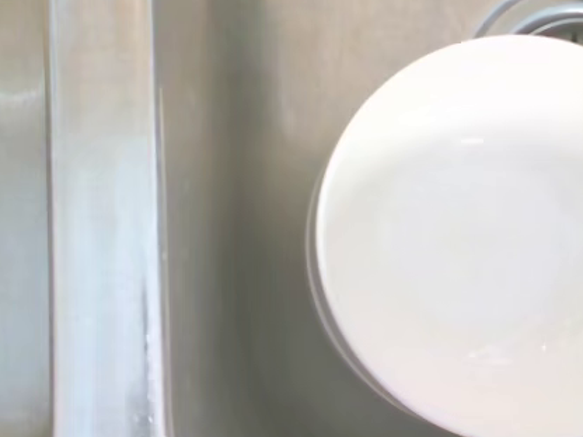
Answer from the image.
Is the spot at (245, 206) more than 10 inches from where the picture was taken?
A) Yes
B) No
A
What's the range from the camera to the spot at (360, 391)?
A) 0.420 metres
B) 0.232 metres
A
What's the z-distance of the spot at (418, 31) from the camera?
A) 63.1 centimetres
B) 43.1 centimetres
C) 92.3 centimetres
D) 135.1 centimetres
B
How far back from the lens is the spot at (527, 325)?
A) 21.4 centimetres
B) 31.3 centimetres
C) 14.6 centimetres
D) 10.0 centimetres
B
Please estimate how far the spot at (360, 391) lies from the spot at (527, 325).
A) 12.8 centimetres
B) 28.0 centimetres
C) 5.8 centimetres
A
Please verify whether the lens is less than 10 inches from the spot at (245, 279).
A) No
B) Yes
A
